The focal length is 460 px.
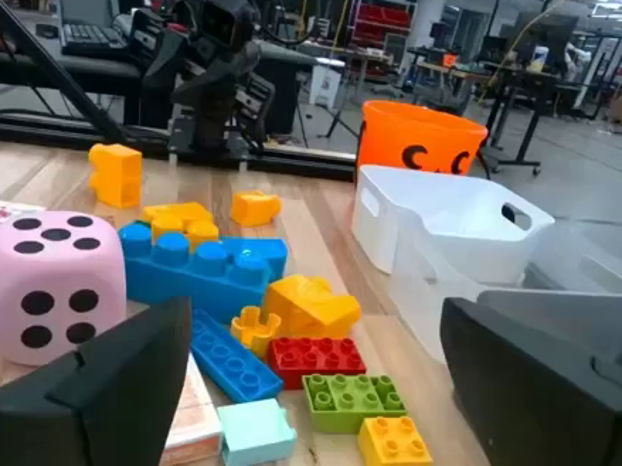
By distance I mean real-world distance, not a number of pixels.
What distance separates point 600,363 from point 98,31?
1.314m

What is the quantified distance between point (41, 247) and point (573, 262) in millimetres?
484

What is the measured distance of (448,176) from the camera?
604mm

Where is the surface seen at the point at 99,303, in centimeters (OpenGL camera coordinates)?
(-13.3, -4.5, -28.1)

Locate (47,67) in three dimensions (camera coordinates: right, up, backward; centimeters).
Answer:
(-36.0, 22.7, -60.3)

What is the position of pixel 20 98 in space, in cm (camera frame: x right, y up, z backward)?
(-52.9, 24.5, -79.9)

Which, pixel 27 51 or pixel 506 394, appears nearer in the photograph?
pixel 506 394

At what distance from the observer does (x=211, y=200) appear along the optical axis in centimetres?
59.2

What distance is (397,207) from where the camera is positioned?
0.464 metres

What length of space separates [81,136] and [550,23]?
450.3 centimetres

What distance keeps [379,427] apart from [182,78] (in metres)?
0.435

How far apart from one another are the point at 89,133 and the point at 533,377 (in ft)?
2.404

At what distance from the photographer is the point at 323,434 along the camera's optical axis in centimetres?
29.0

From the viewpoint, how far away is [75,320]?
27.8 centimetres

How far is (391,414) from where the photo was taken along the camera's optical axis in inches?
11.56

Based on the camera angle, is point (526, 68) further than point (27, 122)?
Yes

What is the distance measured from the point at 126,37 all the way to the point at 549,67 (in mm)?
4184

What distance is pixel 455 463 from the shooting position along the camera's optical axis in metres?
0.294

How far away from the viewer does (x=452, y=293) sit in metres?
0.361

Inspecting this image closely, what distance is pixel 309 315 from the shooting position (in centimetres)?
35.3

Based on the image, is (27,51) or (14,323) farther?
(27,51)

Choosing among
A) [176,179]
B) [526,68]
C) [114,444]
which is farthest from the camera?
[526,68]

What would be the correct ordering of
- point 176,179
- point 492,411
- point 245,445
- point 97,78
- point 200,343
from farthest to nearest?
point 97,78 > point 176,179 > point 200,343 > point 245,445 > point 492,411
